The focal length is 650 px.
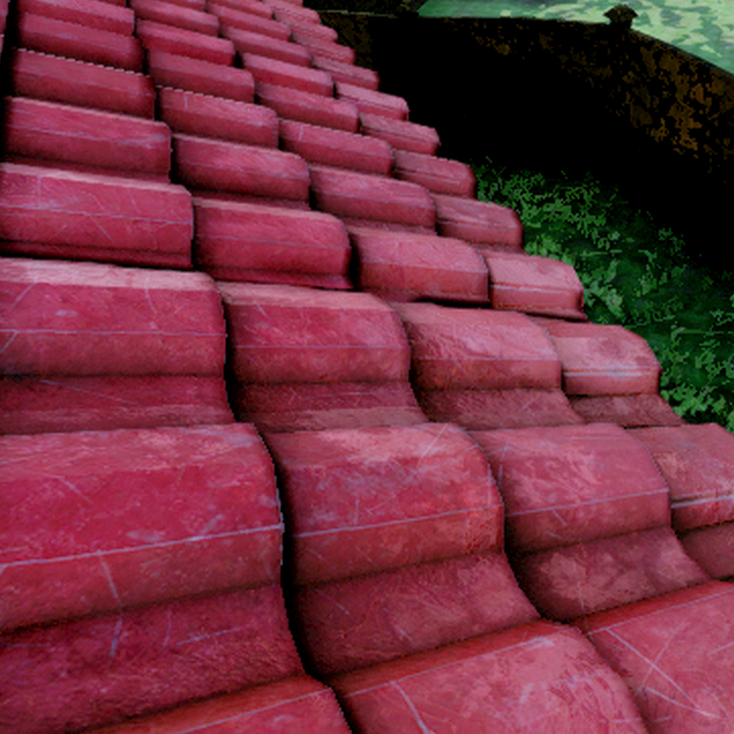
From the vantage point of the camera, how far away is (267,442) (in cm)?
135

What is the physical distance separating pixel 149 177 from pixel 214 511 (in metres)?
1.45

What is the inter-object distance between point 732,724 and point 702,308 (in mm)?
7411

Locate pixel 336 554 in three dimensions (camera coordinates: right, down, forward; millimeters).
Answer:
(-47, 341, 1213)

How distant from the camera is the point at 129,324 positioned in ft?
4.87

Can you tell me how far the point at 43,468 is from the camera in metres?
1.12

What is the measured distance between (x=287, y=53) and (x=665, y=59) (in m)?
5.59

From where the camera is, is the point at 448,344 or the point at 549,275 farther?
the point at 549,275

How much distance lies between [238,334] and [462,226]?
1.51 m

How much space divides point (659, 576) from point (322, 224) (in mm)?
1444

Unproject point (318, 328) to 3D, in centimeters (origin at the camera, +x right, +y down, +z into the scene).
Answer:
(-11, -10, 170)

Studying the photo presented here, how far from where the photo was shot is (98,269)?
1.62 meters

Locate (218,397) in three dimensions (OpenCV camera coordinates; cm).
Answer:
(-31, 7, 149)

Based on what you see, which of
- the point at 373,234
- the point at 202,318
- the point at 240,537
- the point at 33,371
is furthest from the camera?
the point at 373,234

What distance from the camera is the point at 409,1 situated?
9184mm

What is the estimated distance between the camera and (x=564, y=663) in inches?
42.5

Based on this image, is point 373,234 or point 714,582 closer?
point 714,582

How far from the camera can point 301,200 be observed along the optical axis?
2469 millimetres

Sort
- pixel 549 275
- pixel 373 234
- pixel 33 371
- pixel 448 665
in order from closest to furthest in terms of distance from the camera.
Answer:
pixel 448 665 → pixel 33 371 → pixel 373 234 → pixel 549 275

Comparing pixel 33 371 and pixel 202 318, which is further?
pixel 202 318

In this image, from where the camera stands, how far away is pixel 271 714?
91 centimetres

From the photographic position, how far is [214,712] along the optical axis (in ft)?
3.02

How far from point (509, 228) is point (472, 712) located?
2.31m
